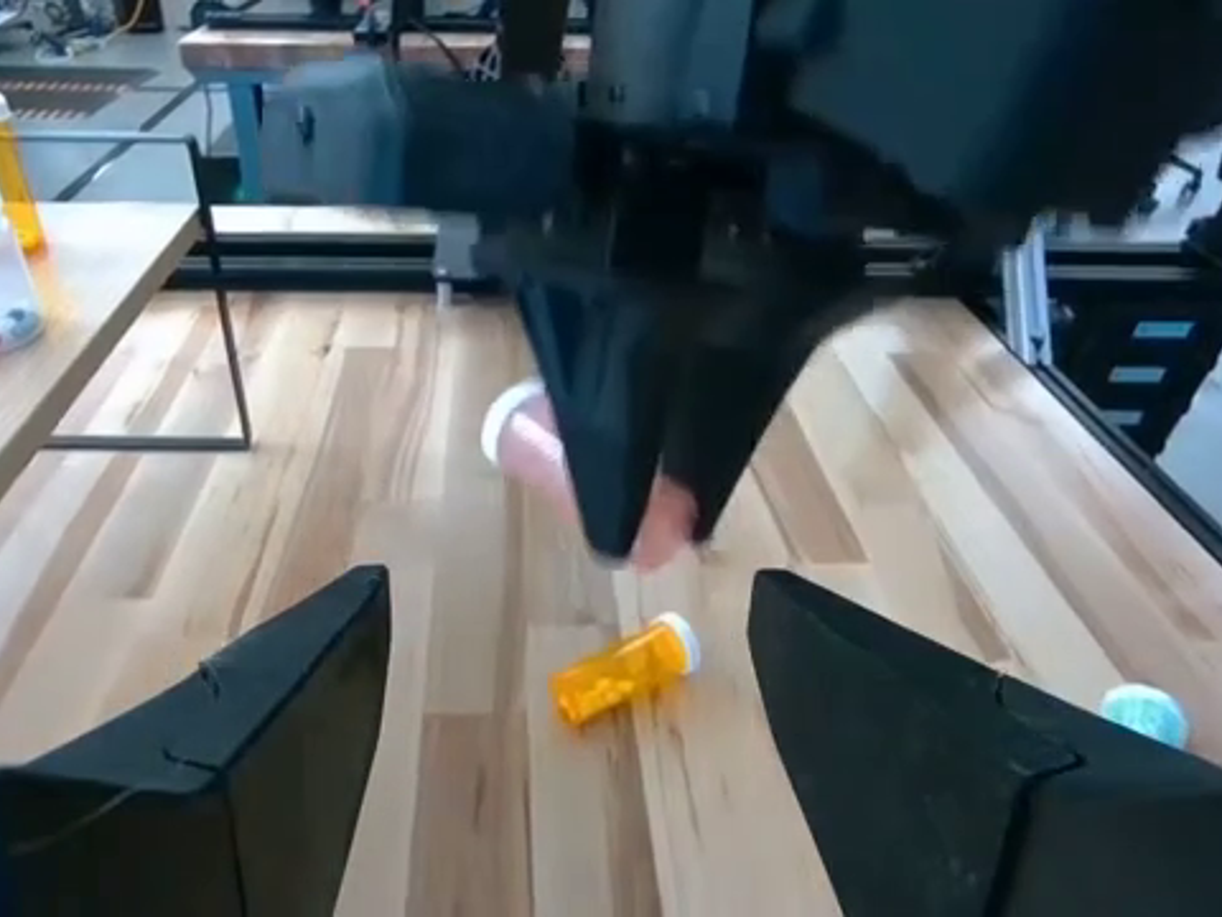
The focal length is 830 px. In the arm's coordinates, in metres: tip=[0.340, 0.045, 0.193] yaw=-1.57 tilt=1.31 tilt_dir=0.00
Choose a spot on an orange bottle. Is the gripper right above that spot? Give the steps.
Orange bottle: pixel (622, 673)
Spot straight below the gripper: below the picture
Gap right in the picture ≈ 0.036 m
Gap up in the picture ≈ 0.154 m
Picture right, in the arm's axes = (cos(yaw), sin(yaw)) = (cos(-1.57), sin(-1.57)) = (0.001, -1.000)
Picture up, in the arm's axes = (-sin(yaw), cos(yaw)) = (1.000, 0.001)
Move = gap right * picture right + gap up * picture up = 0.036 * (0.001, -1.000) + 0.154 * (1.000, 0.001) = (0.154, -0.036) m
Goal = tip + move = (0.340, 0.045) + (0.154, -0.036) = (0.494, 0.009) m
Length of the move = sqrt(0.154^2 + (-0.036)^2) = 0.158 m
Lined up (within 0.02 m)? 0.158 >= 0.02, so no
